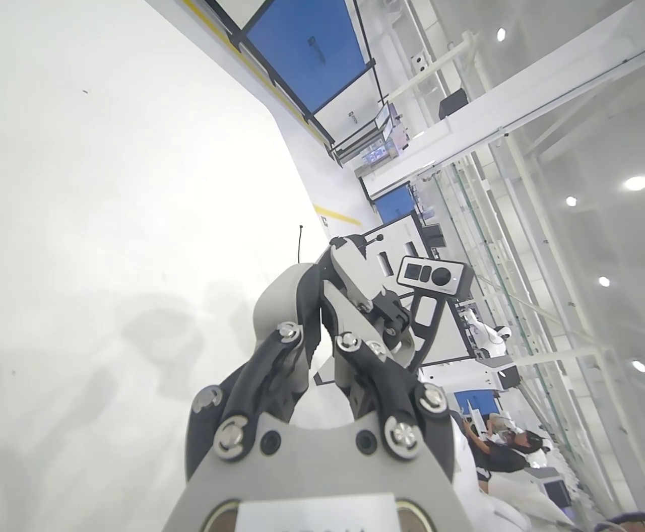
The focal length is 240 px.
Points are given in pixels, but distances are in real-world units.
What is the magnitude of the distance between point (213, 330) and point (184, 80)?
0.350 m

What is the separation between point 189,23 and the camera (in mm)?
1358

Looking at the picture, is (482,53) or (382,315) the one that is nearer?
(382,315)

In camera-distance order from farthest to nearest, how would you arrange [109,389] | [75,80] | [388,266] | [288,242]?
[388,266] > [288,242] > [75,80] > [109,389]

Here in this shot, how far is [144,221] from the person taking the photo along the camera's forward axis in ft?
0.660

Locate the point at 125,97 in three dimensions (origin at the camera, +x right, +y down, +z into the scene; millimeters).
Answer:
(-197, -186, 226)

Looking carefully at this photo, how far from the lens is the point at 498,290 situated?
428.4cm

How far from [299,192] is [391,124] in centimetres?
344.7

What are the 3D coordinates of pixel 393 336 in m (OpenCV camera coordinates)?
(0.070, 0.052, 0.210)

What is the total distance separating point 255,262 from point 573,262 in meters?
5.183

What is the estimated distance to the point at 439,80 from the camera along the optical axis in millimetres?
3948

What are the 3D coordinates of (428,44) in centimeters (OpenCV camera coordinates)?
(186.7, -403.1, 377.7)

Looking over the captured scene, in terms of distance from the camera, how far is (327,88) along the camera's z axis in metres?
2.370

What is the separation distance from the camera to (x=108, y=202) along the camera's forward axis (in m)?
0.182

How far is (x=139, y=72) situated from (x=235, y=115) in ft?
0.545

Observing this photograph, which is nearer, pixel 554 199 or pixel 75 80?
pixel 75 80

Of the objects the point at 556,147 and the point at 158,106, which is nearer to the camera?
the point at 158,106

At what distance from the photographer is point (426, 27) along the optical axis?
3806 millimetres

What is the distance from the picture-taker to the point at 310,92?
2.342 meters

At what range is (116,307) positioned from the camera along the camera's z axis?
16.2cm

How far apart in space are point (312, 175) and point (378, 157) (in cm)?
232.9

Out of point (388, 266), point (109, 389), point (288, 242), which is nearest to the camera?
point (109, 389)

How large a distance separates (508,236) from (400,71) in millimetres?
3543
